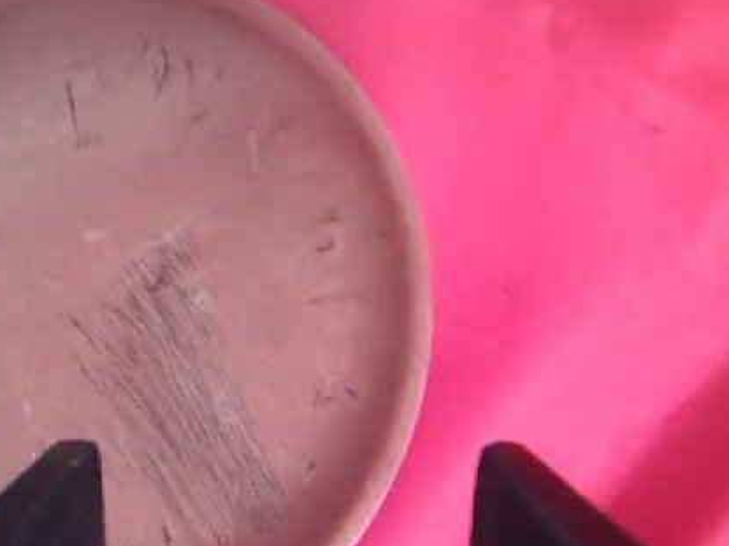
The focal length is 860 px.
A string stretched from the spot at (424, 20) to the spot at (601, 234) would measure 5.7 cm.
The depth of the spot at (424, 20) is 18.2 cm.
The distance of the spot at (148, 387) from the spot at (209, 427) is about 1.6 cm.
The distance from the spot at (253, 369) to the spot at (194, 67) is 6.7 cm.
Measured from the camera, the spot at (253, 369) is 17.8 cm away.
The camera depth at the spot at (148, 387) is 18.2 cm.
